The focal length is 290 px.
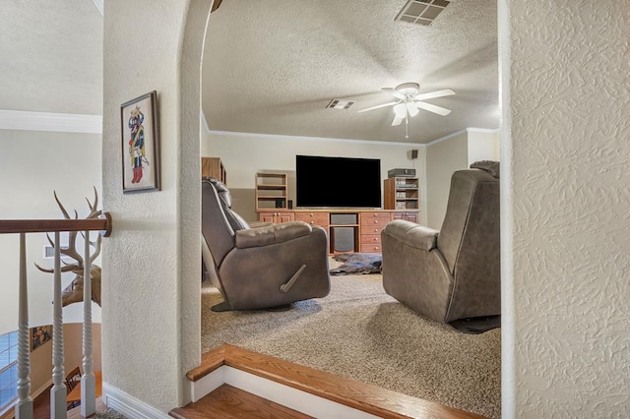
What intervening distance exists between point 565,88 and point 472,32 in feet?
6.90

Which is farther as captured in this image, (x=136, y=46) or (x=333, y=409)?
(x=136, y=46)

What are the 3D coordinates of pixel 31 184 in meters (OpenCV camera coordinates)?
(-3.75, -0.33, 3.81)

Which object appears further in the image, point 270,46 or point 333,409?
point 270,46

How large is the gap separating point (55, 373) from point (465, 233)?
1.98 metres

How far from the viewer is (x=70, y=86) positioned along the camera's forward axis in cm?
311

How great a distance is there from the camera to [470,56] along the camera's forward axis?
272 centimetres

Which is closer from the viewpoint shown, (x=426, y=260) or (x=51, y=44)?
(x=426, y=260)

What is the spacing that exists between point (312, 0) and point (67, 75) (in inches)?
103

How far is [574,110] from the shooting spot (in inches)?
27.8

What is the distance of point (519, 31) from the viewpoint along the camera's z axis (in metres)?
0.75

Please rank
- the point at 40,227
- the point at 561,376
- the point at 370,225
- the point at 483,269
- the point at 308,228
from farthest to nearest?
the point at 370,225, the point at 308,228, the point at 483,269, the point at 40,227, the point at 561,376

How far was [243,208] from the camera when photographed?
5320 mm

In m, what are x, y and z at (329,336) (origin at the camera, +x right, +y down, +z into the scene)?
(0.08, 0.72, 1.63)

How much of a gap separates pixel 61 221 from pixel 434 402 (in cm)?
159

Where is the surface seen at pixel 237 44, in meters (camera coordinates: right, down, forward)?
(-0.67, -1.43, 2.50)

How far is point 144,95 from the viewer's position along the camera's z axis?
1.23 m

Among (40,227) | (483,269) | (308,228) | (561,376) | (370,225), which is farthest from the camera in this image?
(370,225)

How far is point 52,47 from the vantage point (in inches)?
94.6

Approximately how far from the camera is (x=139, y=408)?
1.27 meters

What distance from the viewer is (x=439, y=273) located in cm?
167

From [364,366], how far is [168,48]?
1605 mm

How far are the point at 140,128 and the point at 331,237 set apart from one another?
4.22 metres
